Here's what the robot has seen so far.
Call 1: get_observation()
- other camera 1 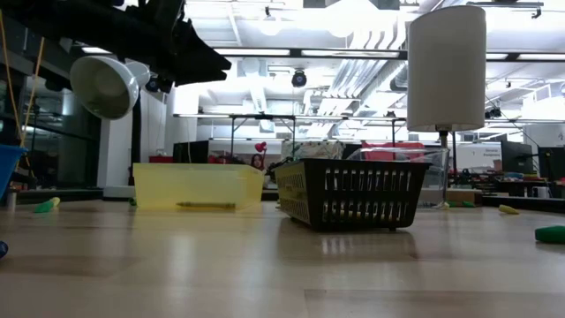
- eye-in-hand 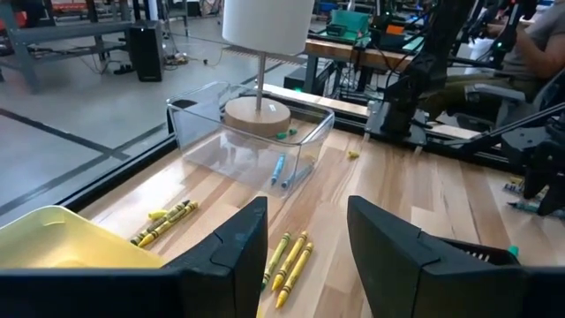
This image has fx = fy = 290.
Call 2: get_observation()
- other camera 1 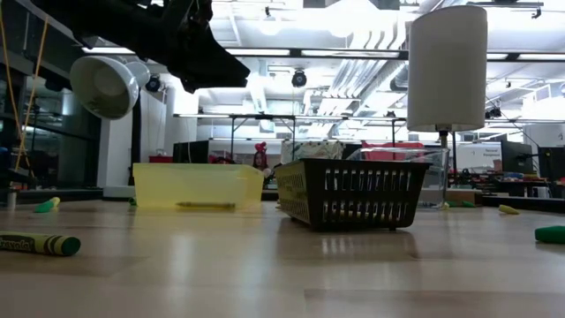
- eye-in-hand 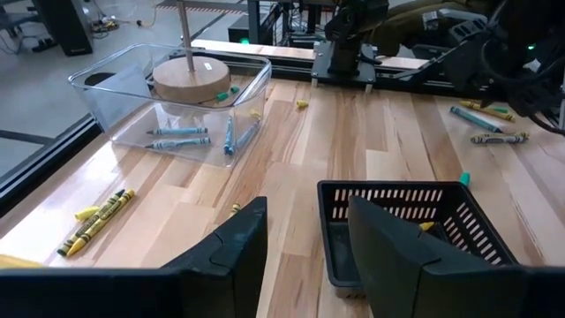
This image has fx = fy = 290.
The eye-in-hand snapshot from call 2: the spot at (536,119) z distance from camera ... 411 millimetres.
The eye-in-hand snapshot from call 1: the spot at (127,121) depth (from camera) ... 2446 millimetres.
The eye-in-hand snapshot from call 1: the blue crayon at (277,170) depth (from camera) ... 406 millimetres.
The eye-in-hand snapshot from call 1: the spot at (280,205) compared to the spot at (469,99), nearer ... The spot at (280,205).
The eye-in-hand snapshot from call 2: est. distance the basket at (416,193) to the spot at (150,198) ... 307 millimetres.
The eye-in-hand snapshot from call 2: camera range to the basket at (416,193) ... 305 millimetres.
